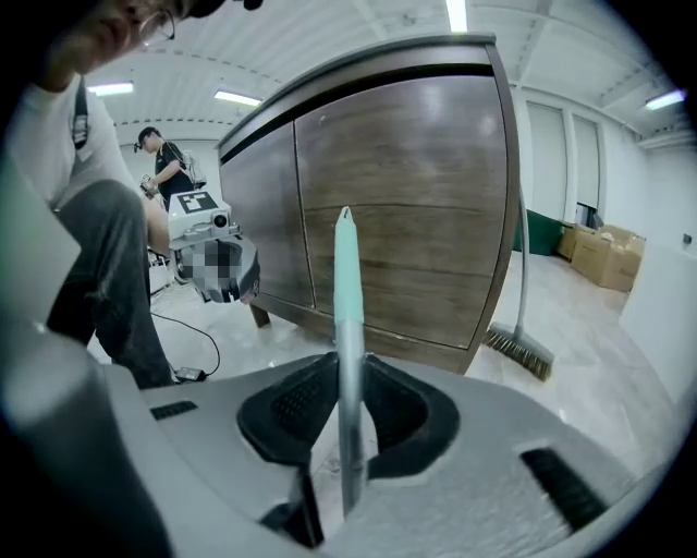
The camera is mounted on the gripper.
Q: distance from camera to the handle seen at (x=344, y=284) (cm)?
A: 12.0
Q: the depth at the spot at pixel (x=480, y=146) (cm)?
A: 15.5
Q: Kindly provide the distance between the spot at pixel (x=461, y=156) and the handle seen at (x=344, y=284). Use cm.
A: 23.6
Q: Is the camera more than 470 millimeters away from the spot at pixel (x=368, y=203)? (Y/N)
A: N.
